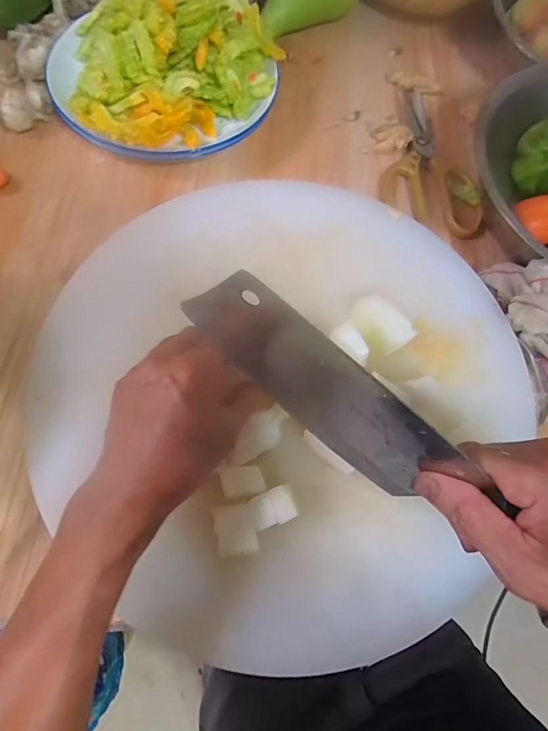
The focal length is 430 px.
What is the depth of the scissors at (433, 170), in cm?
49.5
